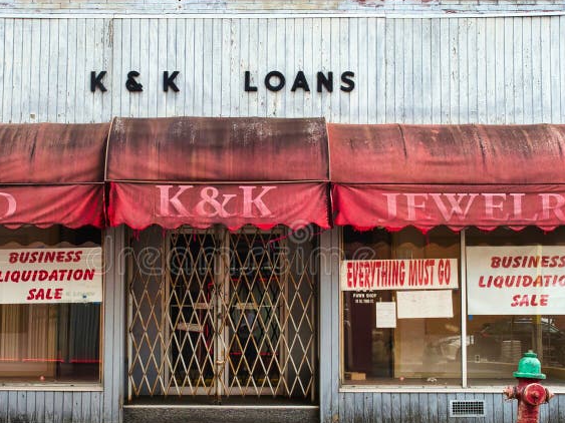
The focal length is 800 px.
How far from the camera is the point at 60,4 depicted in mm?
10811

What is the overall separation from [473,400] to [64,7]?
755cm

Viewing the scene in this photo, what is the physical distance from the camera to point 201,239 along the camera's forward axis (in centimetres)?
1131

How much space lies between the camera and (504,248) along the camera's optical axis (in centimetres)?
1091

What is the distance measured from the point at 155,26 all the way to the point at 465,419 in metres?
6.62

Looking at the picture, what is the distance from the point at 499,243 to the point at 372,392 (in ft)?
8.63

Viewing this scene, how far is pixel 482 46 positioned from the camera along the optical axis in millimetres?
10959

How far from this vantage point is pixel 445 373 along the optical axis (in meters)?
10.8

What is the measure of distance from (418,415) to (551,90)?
464cm

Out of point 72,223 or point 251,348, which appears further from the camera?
point 251,348

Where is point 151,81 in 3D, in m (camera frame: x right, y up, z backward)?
(-1.76, 1.74, -10.73)

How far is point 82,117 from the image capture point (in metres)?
10.6

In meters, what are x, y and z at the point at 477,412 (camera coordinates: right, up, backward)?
(2.54, -2.63, -10.52)

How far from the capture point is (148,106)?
10.7 meters

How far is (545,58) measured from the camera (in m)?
11.0

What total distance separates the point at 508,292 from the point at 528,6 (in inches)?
152

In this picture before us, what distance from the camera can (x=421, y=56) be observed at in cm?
1092

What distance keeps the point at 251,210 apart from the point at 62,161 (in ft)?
7.90

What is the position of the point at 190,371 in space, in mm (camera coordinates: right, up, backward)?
(-1327, -2303, -11401)

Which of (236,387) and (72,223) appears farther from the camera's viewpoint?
(236,387)
